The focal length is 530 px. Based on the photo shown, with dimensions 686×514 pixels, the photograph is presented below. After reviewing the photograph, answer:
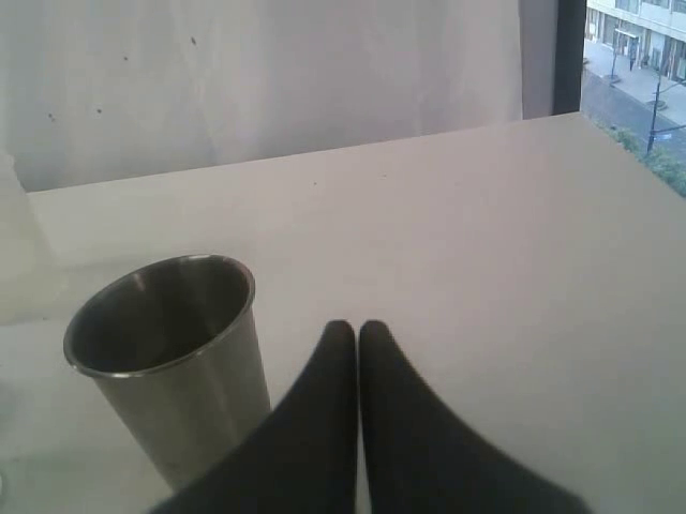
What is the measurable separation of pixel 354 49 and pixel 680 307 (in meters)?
0.55

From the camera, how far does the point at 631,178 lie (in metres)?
0.57

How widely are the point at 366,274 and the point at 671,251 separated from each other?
26.0cm

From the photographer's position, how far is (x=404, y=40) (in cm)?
77.2

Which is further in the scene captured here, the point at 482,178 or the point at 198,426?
the point at 482,178

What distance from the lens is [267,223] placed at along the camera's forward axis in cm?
59.7

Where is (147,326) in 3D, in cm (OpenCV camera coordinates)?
(-10.8, 5.2, 29.6)

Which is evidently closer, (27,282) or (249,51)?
(27,282)

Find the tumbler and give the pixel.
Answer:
[173,354]

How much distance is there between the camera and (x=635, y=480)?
282 mm

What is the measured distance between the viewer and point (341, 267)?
49.8 centimetres

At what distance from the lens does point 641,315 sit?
389 millimetres

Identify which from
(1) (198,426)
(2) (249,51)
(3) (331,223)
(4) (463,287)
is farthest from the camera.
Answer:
(2) (249,51)

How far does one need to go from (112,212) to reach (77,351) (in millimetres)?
477

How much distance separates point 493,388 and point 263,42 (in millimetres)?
599

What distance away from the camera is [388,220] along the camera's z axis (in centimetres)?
56.6

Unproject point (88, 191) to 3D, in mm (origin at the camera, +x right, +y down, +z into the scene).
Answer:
(-362, -60, 761)

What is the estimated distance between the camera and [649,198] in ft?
1.75
